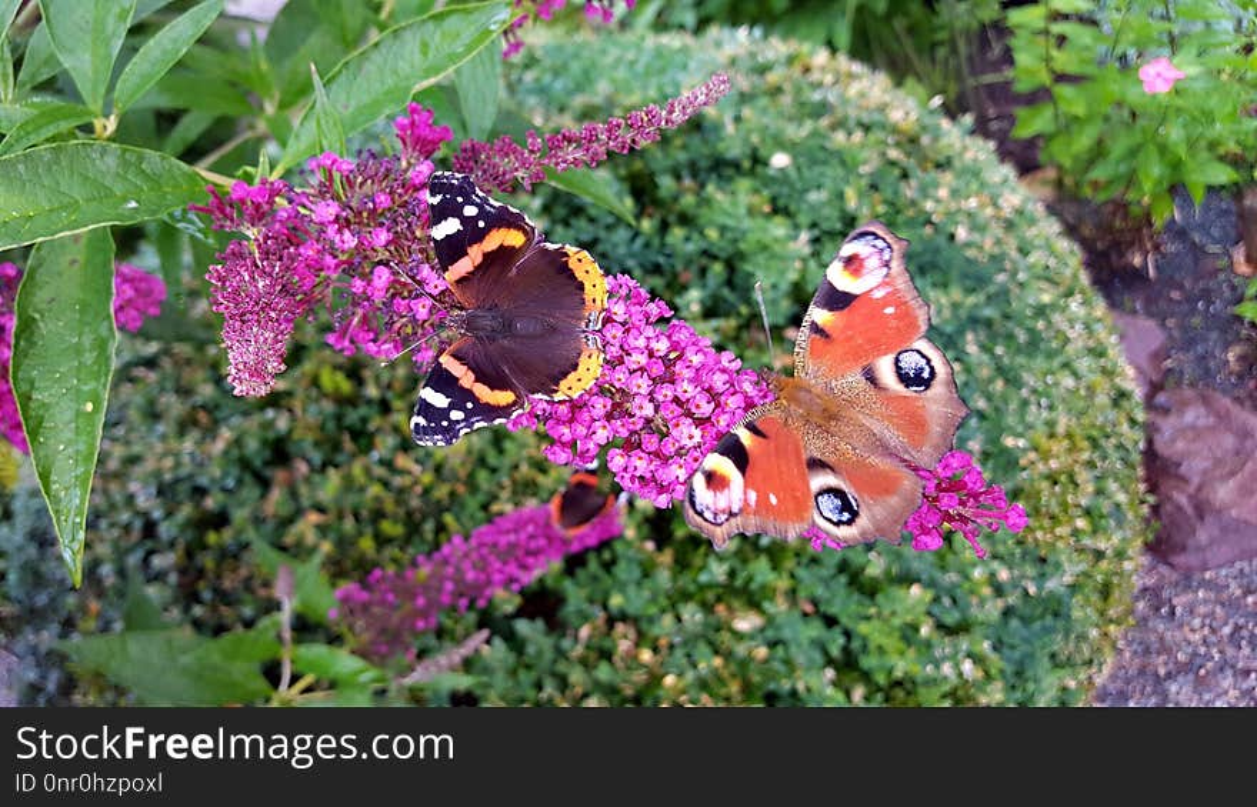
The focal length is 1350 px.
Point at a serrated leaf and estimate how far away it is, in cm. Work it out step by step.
Location: (66, 374)
Opposite edges: (69, 237), (74, 583)
Size in the image = √((74 - 69)² + (583 - 237)²) = 346 px
Real size ≈ 8.1 cm
Distance = focal length · real size / size in the image = 1350 · 8.1 / 346 = 31.6 cm
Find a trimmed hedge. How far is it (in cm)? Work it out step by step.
Location: (709, 276)
Opposite edges: (94, 497), (1123, 369)
Size in the image = √((1123 - 94)² + (497 - 369)²) = 1037 px
Real size ≈ 38.4 cm
Distance = focal length · real size / size in the image = 1350 · 38.4 / 1037 = 50.0 cm
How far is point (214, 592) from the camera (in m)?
0.52
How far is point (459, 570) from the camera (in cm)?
44.6
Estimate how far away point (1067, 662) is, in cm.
44.5
